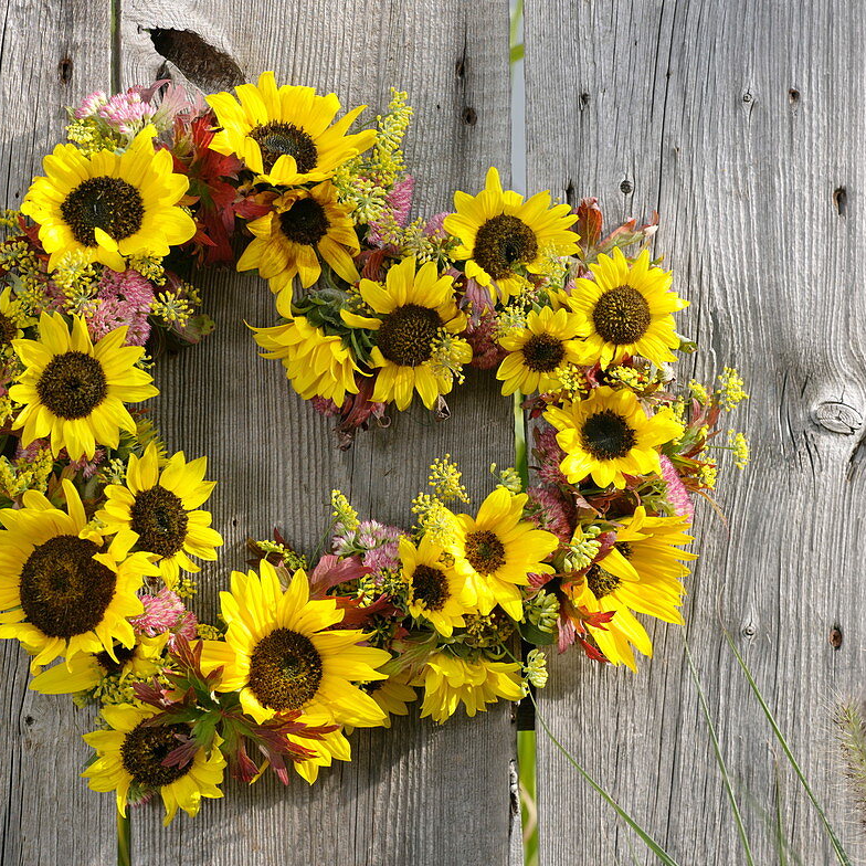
what depth is the yellow sunflower at (55, 581) at
Tell me briefly.
Depth: 63.6 cm.
How far apart, point to point, are the pink sedum flower at (123, 306) and the yellow sunflower at (55, 581)? Tell me briefly.
approx 16.5 cm
In the actual world, the sunflower wreath at (351, 359) is how far from the brown sunflower center at (64, 587)? Tell me briefly.
21.2 cm
At what distance from the camera does the brown sunflower center at (64, 587) appear? Answer in a sentence.
The depth is 63.3 cm.
Based on this photo, what's the distance between the spot at pixel (25, 578) and the spot at pixel (0, 451)? Answer in a sentence.
I get 8.2 cm.
How far is the pink sedum flower at (123, 306) from where the picture was taken? Answer in a sentence.
The camera is 66.4 cm from the pink sedum flower at (123, 306).
Guess how far the sunflower wreath at (351, 359) is from the lens. Answer in a sentence.
Its depth is about 67.3 cm.
